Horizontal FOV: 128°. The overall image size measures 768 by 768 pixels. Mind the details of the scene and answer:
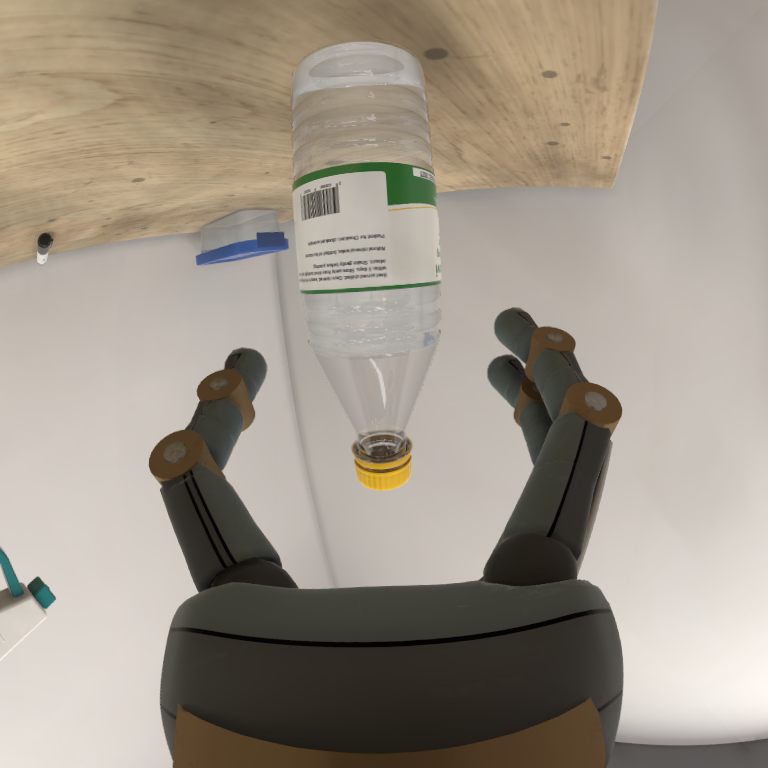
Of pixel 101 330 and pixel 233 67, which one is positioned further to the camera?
pixel 101 330

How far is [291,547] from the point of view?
35.12 inches

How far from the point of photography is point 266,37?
0.079 metres

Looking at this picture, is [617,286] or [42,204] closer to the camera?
[42,204]

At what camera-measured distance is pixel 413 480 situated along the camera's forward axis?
0.712 meters

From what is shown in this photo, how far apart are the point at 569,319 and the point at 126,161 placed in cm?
53.9

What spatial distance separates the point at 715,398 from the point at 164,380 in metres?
0.921

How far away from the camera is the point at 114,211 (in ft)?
0.828

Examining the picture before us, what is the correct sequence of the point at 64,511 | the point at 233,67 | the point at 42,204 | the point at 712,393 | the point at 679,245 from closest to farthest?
the point at 233,67, the point at 42,204, the point at 679,245, the point at 712,393, the point at 64,511

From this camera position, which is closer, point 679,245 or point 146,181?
point 146,181

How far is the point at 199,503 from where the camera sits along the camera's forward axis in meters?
0.062

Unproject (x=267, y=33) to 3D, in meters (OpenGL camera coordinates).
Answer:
(-0.045, 0.134, -0.076)

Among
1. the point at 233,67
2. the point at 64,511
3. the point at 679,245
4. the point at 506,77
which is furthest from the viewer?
the point at 64,511

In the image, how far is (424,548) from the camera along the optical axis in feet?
2.517

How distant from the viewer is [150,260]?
48.0 cm

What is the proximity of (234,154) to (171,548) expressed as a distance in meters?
0.719

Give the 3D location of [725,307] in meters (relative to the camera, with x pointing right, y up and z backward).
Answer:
(0.475, 0.106, -0.299)

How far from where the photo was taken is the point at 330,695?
25mm

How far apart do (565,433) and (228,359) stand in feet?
0.341

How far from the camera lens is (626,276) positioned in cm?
37.7

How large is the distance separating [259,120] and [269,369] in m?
0.647

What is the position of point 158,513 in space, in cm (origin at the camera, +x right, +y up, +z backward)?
(-44.8, -25.7, -54.5)

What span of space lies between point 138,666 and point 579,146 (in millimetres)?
1147
